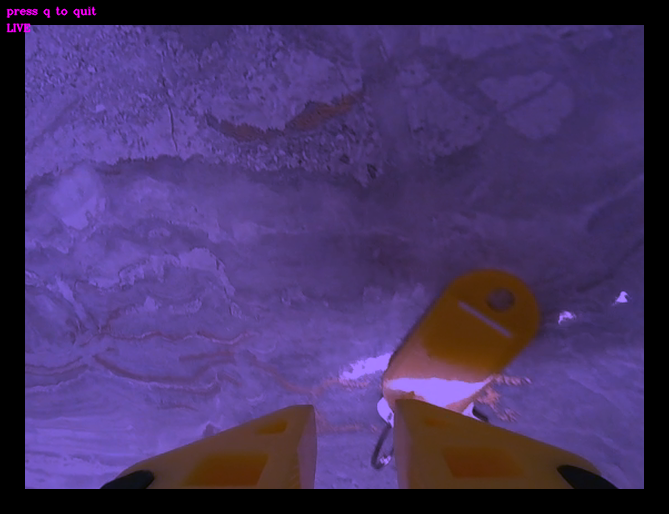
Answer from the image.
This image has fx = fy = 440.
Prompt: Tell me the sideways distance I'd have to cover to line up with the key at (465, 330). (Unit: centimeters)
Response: 2.6 to the right

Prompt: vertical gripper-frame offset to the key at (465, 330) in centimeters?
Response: 1.3 up

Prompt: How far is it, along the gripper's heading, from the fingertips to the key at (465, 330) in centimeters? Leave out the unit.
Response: 1.5

